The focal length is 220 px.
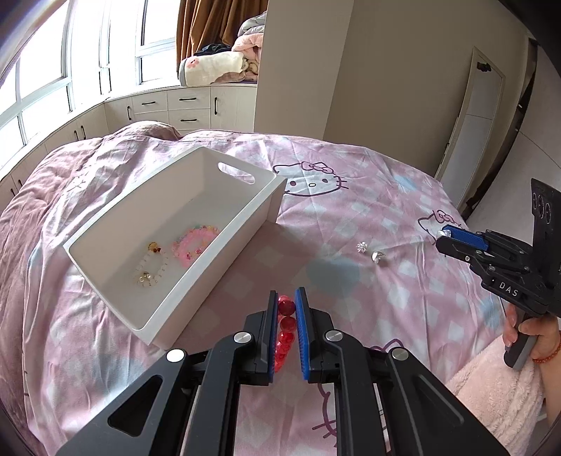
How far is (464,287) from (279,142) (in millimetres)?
585

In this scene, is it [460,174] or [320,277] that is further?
[460,174]

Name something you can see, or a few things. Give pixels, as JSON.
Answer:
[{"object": "white bin", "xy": [242, 239]}]

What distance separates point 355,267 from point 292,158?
0.32 m

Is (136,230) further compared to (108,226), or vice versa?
(136,230)

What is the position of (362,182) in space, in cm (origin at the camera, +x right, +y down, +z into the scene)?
(19.2, -14.5, 48.2)

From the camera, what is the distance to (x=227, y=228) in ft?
0.78

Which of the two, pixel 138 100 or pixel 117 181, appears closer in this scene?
pixel 117 181

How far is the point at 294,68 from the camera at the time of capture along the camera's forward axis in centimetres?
78.1

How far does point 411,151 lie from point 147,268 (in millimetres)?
1475

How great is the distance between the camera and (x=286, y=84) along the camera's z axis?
0.85 meters

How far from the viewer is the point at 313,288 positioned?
308mm

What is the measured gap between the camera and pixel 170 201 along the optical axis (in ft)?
1.10

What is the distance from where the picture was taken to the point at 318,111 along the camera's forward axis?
3.108ft

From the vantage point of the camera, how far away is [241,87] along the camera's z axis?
1112 millimetres

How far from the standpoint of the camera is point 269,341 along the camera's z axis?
8.1cm

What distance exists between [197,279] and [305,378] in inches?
5.96

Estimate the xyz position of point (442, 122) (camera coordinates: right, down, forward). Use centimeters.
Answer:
(100.3, -75.6, 91.9)
